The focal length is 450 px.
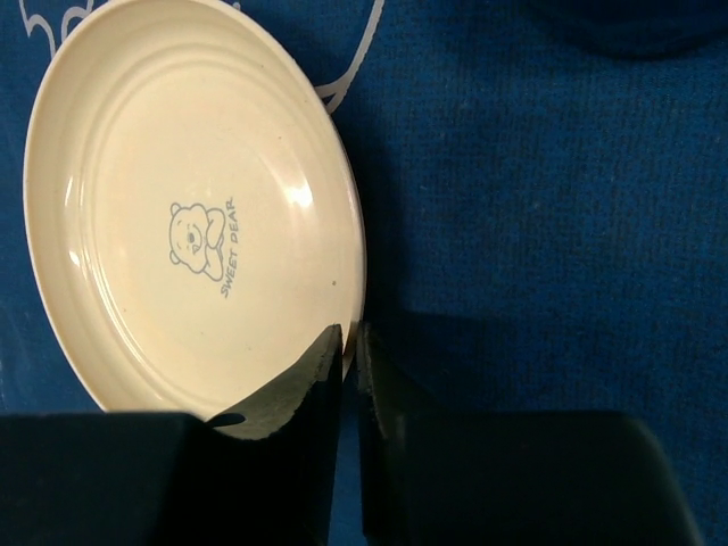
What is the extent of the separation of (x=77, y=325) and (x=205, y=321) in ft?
0.26

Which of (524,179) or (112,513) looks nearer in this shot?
(112,513)

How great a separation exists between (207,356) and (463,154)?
14.9 cm

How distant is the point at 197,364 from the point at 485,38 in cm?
18.4

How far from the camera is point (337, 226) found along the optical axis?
0.16m

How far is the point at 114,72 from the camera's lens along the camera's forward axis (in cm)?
19.4

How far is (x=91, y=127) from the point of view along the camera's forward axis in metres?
0.21

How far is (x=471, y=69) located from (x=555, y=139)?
3.4 centimetres

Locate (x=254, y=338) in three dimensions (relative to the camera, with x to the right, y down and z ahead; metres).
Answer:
(-0.049, 0.027, 0.196)

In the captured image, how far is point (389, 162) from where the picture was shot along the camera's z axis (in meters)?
0.16

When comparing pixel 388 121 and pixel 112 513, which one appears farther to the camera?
pixel 388 121

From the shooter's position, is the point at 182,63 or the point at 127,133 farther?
the point at 127,133

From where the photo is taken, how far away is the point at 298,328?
0.599 ft

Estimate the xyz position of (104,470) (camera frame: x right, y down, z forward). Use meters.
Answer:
(-0.021, 0.015, 0.035)

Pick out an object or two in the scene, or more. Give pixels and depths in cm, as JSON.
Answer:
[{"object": "plate", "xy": [171, 228], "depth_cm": 20.8}]

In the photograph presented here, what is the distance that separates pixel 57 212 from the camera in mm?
228

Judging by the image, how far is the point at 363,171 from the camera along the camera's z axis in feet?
0.53

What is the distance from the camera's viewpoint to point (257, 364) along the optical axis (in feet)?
0.65
